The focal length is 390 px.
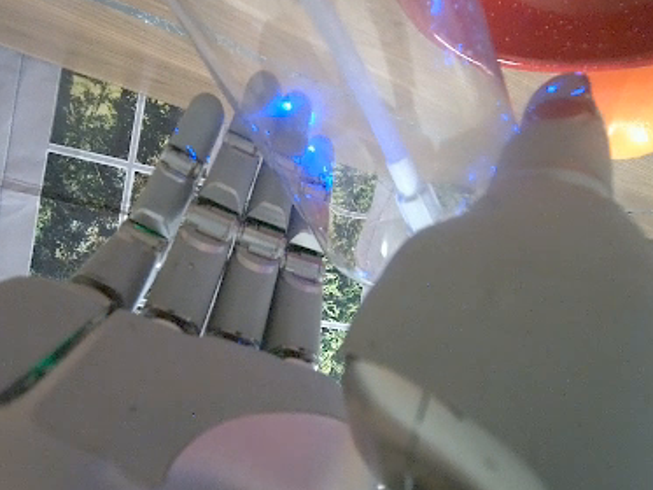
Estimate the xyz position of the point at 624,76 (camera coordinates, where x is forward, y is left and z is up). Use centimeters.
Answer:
(25.2, -17.4, 9.2)

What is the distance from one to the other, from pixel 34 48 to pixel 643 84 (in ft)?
2.061

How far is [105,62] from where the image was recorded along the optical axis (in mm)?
479

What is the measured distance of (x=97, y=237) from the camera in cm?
56.7

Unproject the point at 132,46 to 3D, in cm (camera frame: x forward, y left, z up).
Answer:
(41.9, 21.9, 20.6)

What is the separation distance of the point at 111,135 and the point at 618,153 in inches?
23.74

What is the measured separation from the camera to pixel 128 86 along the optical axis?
55.7 centimetres

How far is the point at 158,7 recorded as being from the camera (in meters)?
0.336

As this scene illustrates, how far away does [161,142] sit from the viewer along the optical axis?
0.602m

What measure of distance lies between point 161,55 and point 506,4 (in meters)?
0.364

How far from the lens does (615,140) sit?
0.269 m

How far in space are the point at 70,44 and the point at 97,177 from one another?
0.180 m

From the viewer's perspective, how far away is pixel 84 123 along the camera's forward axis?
0.552 meters

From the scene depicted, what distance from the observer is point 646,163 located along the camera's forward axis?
1.560 feet

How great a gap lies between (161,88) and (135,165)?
122mm

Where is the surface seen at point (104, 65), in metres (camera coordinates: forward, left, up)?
(0.493, 0.296, 0.220)

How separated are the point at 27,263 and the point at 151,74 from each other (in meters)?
0.313

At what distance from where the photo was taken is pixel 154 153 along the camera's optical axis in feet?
1.958
